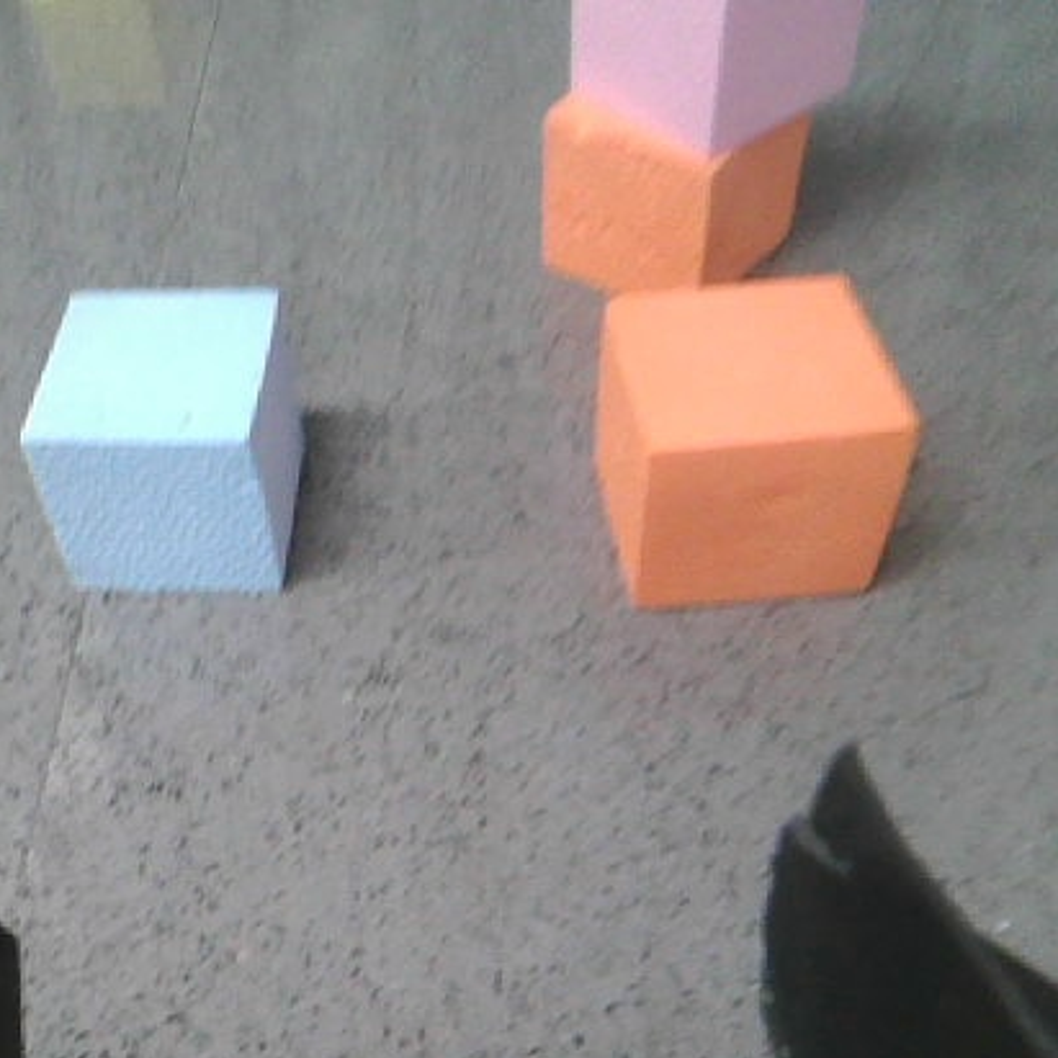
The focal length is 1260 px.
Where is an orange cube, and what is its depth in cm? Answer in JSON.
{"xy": [755, 405], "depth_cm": 30.2}
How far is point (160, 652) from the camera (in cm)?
34.5
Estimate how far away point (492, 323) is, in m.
0.426
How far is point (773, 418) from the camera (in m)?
0.298
